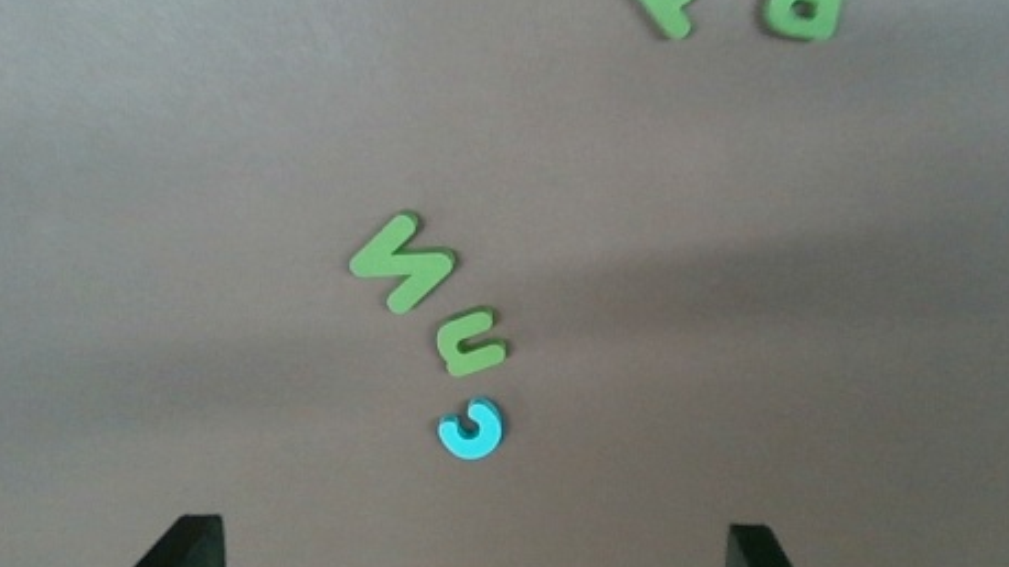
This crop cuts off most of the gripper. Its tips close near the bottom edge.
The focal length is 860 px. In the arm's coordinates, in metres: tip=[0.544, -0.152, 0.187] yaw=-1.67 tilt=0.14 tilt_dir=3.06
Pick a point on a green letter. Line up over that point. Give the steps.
Green letter: pixel (803, 3)
Going straight down, the gripper lands at: (503, 295)
Offset right in the picture ~ 0.113 m
Offset up in the picture ~ 0.112 m
Picture right, in the arm's axes = (cos(yaw), sin(yaw)) = (cos(-1.67), sin(-1.67)) = (-0.099, -0.995)
Picture up, in the arm's axes = (-sin(yaw), cos(yaw)) = (0.995, -0.099)
Move = offset right * picture right + offset up * picture up = 0.113 * (-0.099, -0.995) + 0.112 * (0.995, -0.099) = (0.100, -0.124) m
Target = tip + move = (0.544, -0.152) + (0.100, -0.124) = (0.644, -0.276) m
Length of the move = sqrt(0.100**2 + (-0.124)**2) = 0.159 m
Lined up before the move (within 0.02 m)? 0.159 >= 0.02, so no
